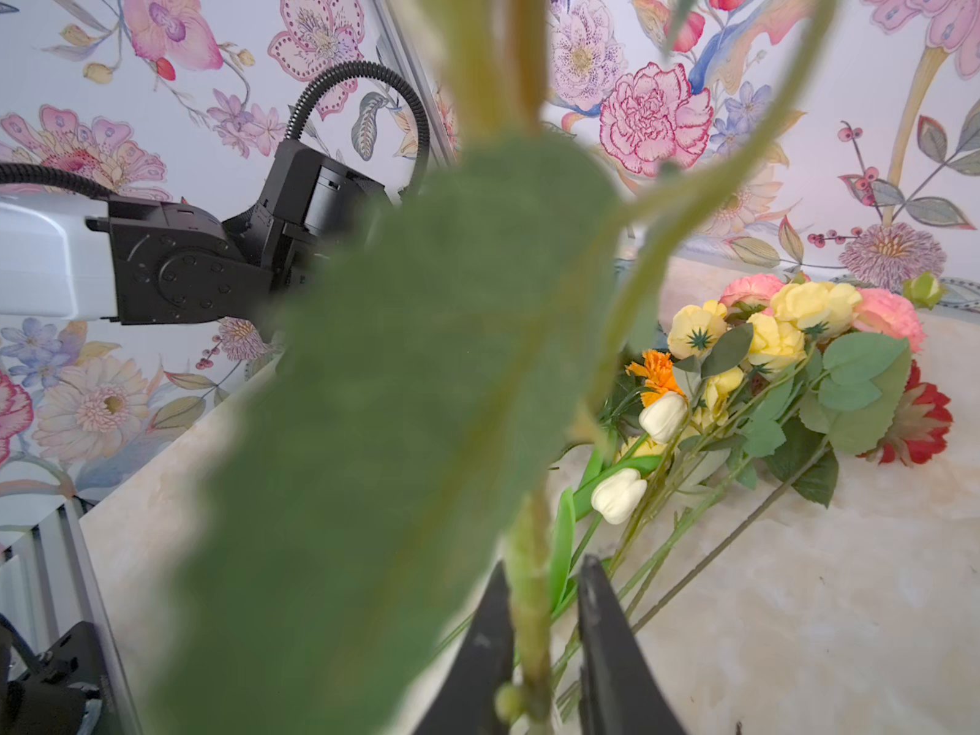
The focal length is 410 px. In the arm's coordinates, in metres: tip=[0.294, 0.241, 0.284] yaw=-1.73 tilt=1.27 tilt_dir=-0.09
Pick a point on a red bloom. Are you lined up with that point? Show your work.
Red bloom: pixel (912, 442)
Spot straight below the gripper: (548, 587)
Gap right in the picture ≈ 0.250 m
Gap up in the picture ≈ 0.162 m
Picture right, in the arm's axes = (cos(yaw), sin(yaw)) = (cos(-1.73), sin(-1.73)) = (-0.159, -0.987)
Picture up, in the arm's axes = (-sin(yaw), cos(yaw)) = (0.987, -0.159)
Move = gap right × picture right + gap up × picture up = 0.250 × (-0.159, -0.987) + 0.162 × (0.987, -0.159) = (0.120, -0.273) m
Goal = tip + move = (0.294, 0.241) + (0.120, -0.273) = (0.414, -0.032) m
Length of the move = √(0.120² + (-0.273)²) = 0.298 m
Lined up (within 0.02 m)? 0.298 ≥ 0.02, so no
